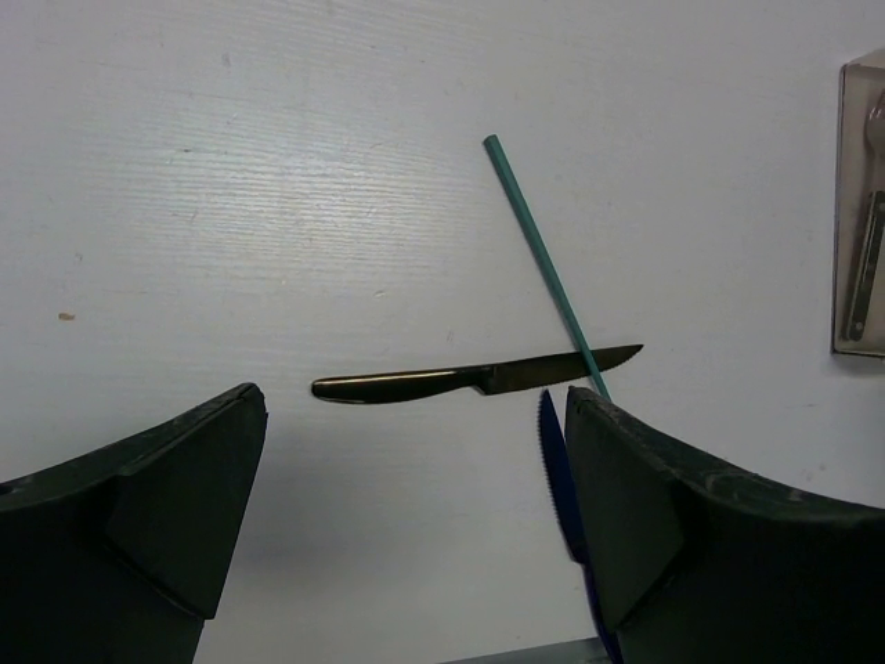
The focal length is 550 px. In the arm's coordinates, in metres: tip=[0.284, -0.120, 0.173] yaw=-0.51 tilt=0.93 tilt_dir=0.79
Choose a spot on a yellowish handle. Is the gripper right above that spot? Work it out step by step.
Yellowish handle: pixel (470, 378)
Spot straight below the gripper: (326, 365)
Error right in the image ≈ 0.085 m
Error up in the image ≈ -0.009 m
Image right, in the arm's axes = (cos(yaw), sin(yaw)) = (cos(-0.51), sin(-0.51)) = (0.873, -0.488)
Image up, in the arm's axes = (-sin(yaw), cos(yaw)) = (0.488, 0.873)
Move = error right * image right + error up * image up = 0.085 * (0.873, -0.488) + (-0.009) * (0.488, 0.873) = (0.070, -0.049) m
New position = tip + move = (0.284, -0.120) + (0.070, -0.049) = (0.354, -0.169) m
Distance to move = sqrt(0.070^2 + (-0.049)^2) = 0.085 m
Lined up (within 0.02 m)? 0.085 >= 0.02, so no
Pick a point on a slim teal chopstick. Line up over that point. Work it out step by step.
Slim teal chopstick: pixel (539, 249)
Spot straight below the gripper: (326, 365)
Error right in the image ≈ 0.129 m
Error up in the image ≈ 0.070 m
Image right, in the arm's axes = (cos(yaw), sin(yaw)) = (cos(-0.51), sin(-0.51)) = (0.873, -0.488)
Image up, in the arm's axes = (-sin(yaw), cos(yaw)) = (0.488, 0.873)
Move = error right * image right + error up * image up = 0.129 * (0.873, -0.488) + 0.070 * (0.488, 0.873) = (0.147, -0.002) m
New position = tip + move = (0.284, -0.120) + (0.147, -0.002) = (0.431, -0.122) m
Distance to move = sqrt(0.147^2 + (-0.002)^2) = 0.147 m
Lined up already (within 0.02 m)? 0.147 >= 0.02, so no
